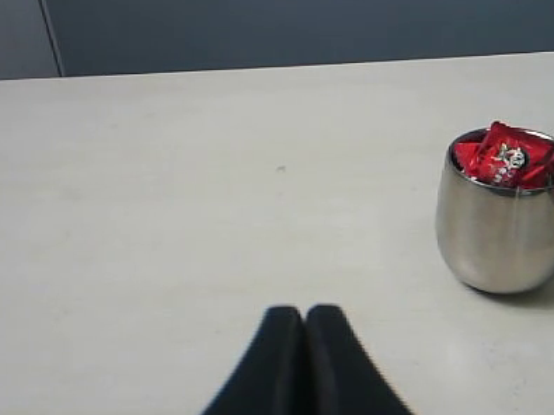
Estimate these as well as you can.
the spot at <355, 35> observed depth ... 98.3 cm
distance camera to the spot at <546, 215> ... 36.9 cm
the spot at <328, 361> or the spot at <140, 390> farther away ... The spot at <140, 390>
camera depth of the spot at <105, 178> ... 55.7 cm
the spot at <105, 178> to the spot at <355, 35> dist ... 54.2 cm
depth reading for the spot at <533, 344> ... 37.7 cm
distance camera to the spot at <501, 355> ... 37.2 cm
